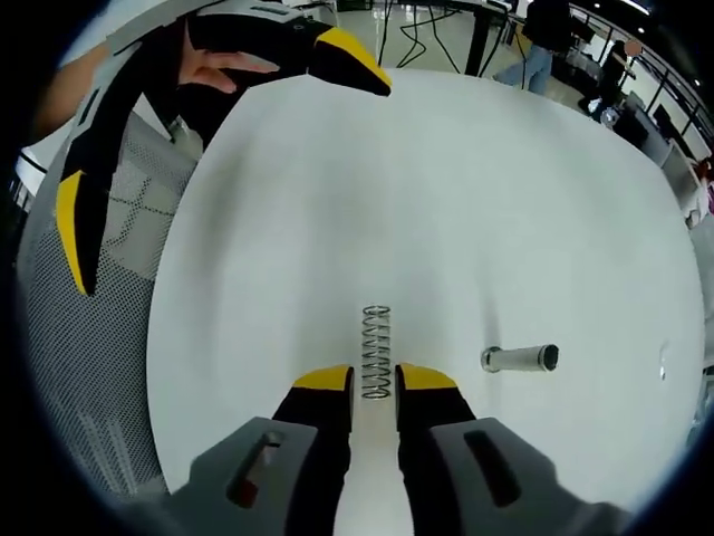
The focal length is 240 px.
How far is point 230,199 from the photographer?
17.1 cm

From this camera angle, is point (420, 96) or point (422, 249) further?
point (420, 96)

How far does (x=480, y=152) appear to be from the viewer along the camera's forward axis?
182 millimetres

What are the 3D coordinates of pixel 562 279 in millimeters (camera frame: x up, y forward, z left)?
(-12, 134, -150)

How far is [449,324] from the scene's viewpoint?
129 mm

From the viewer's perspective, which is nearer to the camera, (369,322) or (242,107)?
(369,322)

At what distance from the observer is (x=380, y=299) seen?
136mm

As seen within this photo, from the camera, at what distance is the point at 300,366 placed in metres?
0.123

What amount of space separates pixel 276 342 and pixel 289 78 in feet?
1.170

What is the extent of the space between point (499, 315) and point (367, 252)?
3.67 inches

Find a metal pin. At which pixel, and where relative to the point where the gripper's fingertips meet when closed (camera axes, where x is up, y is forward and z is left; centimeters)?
(519,359), offset (1.8, -4.1, -6.6)

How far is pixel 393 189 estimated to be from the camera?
166 mm

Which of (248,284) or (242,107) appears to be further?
(242,107)

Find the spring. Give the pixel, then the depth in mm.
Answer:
[377, 345], 126 mm

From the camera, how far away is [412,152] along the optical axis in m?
0.181

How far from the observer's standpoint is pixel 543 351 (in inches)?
2.71

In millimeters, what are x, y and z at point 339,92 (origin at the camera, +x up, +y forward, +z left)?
(206, 229, 32)

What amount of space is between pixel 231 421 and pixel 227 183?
19.2cm

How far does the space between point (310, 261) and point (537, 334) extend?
158 millimetres
